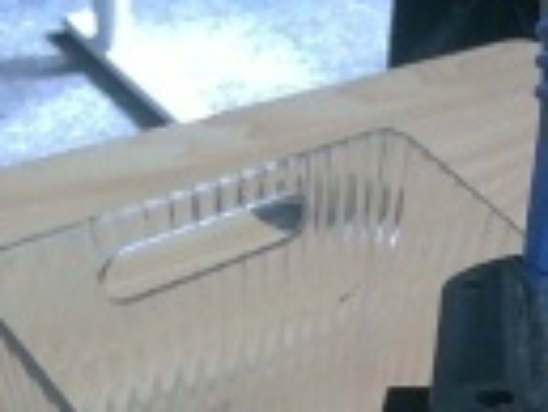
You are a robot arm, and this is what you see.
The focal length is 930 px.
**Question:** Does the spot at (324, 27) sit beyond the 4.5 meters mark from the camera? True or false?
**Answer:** false

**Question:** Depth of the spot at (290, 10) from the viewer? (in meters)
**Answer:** 2.134 meters

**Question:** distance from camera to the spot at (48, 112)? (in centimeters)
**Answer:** 166.1 centimeters

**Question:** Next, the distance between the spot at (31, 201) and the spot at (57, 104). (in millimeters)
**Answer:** 1318 millimeters

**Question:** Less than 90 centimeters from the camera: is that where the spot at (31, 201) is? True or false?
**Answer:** true

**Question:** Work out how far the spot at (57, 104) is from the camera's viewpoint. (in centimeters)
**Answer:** 169.0 centimeters

